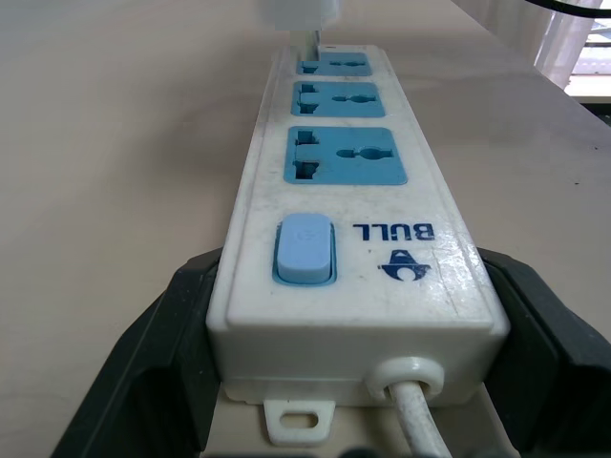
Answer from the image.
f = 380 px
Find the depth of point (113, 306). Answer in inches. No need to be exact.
4 in.
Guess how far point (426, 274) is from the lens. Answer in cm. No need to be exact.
8 cm.
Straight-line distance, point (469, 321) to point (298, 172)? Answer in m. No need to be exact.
0.06 m.
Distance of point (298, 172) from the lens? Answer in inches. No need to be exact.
4 in.
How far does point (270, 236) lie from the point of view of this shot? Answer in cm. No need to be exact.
8 cm.
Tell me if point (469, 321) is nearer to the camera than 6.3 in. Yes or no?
Yes.
